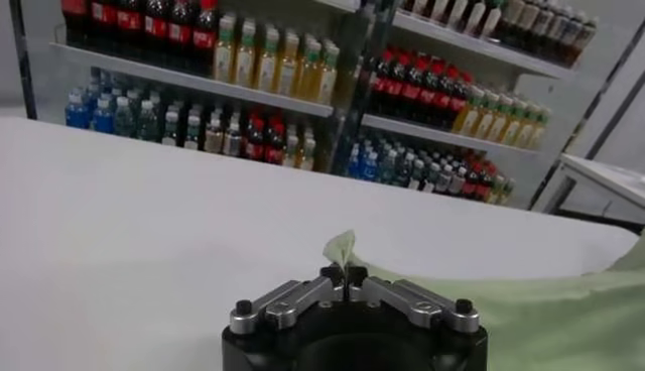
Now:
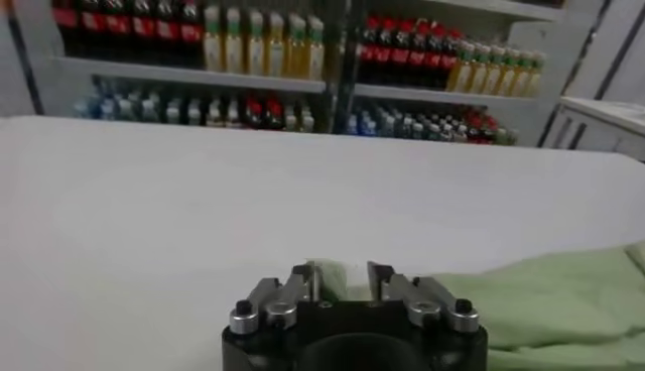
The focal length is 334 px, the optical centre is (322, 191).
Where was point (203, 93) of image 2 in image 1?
[206, 99]
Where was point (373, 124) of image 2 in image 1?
[375, 155]
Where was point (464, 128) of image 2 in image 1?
[463, 171]
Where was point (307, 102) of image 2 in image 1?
[311, 123]
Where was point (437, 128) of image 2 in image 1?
[438, 167]
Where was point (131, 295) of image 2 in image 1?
out of view
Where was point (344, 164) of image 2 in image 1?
[353, 214]
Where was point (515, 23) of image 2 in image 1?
[523, 75]
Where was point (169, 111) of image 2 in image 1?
[169, 115]
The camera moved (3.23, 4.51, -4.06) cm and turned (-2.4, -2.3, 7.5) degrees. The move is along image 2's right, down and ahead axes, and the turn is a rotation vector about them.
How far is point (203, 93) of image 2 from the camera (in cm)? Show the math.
Same point in image 1: (206, 99)
Lens distortion: small
With the camera's turn undone = (206, 99) rotated by (2.4, 2.3, -7.5) degrees = (208, 100)
Disparity in y = 100 - 93 = 7 px, too small to triangulate
Depth ≈ 138.3 cm
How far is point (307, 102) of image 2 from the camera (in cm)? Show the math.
Same point in image 1: (311, 123)
Lens distortion: small
With the camera's turn undone = (311, 123) rotated by (2.4, 2.3, -7.5) degrees = (315, 110)
Disparity in x = 315 - 307 = 8 px, too small to triangulate
Depth ≈ 146.2 cm
